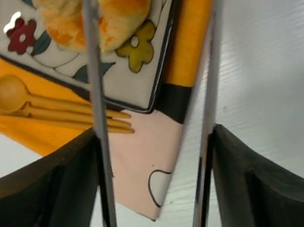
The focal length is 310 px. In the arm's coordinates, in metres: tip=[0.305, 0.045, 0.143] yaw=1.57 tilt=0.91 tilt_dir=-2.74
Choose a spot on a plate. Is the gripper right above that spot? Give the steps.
Plate: pixel (166, 4)
Where the gripper would land: (226, 107)
Gap right in the picture ≈ -0.041 m
Gap up in the picture ≈ 0.083 m
Picture right, in the arm's axes = (cos(yaw), sin(yaw)) = (cos(1.57), sin(1.57)) = (0.001, 1.000)
Picture up, in the arm's axes = (-sin(yaw), cos(yaw)) = (-1.000, 0.001)
Move = gap right × picture right + gap up × picture up = -0.041 × (0.001, 1.000) + 0.083 × (-1.000, 0.001) = (-0.083, -0.041) m
Target = tip + move = (0.305, 0.045) + (-0.083, -0.041) = (0.222, 0.004) m
Length of the move = √((-0.083)² + (-0.041)²) = 0.093 m
Lined up (within 0.02 m)? 0.093 ≥ 0.02, so no
